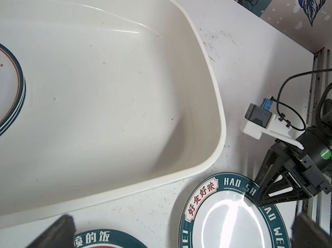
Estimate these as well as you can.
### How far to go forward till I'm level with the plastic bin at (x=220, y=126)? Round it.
approx. 0.20 m

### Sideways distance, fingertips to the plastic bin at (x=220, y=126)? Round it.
right 0.06 m

